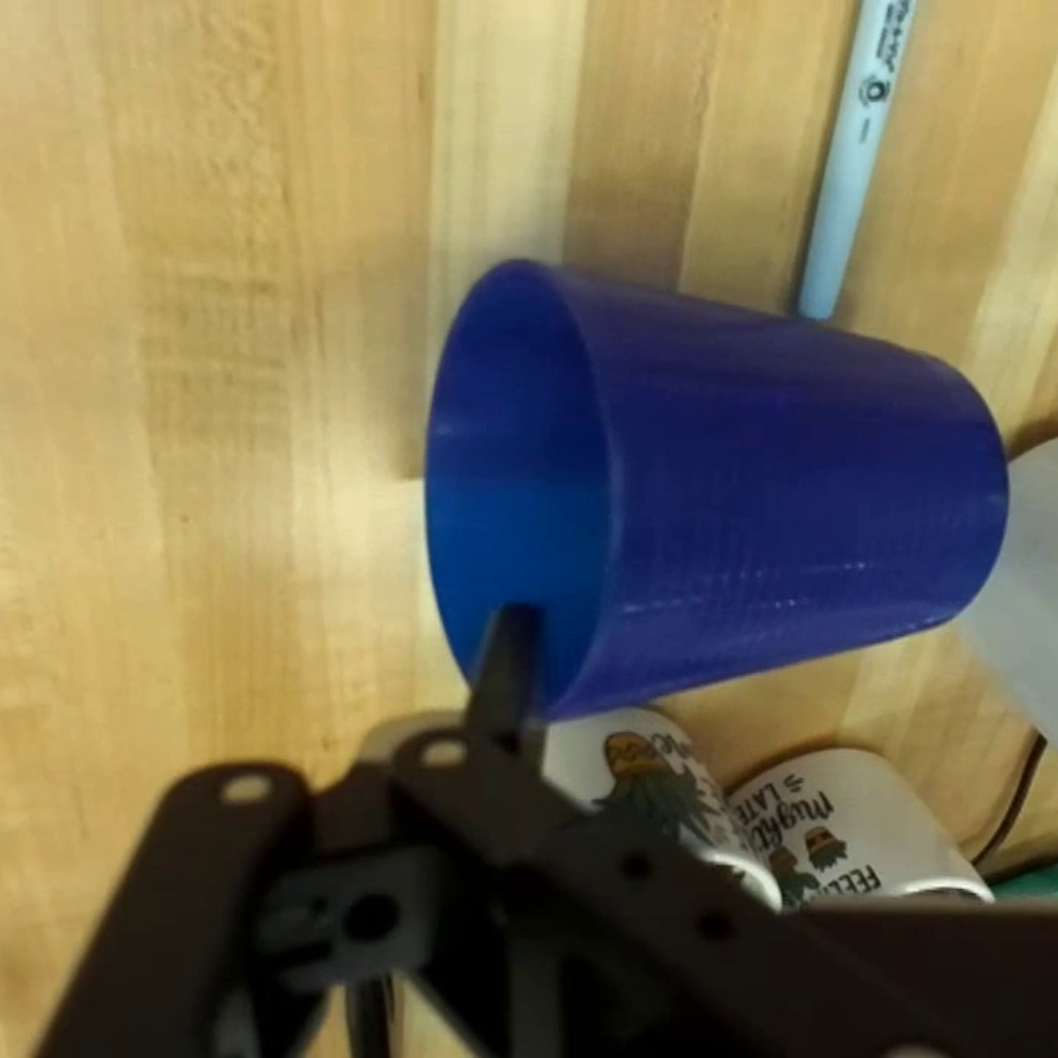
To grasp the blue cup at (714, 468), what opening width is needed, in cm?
About 6.5 centimeters, judging by the image.
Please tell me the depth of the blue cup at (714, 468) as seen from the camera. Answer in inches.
The camera is 6.2 inches from the blue cup at (714, 468).
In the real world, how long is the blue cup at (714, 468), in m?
0.108 meters, roughly.
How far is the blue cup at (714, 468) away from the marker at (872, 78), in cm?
Estimated: 9.5 centimeters.
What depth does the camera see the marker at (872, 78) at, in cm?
I'd say 20.4 centimeters.
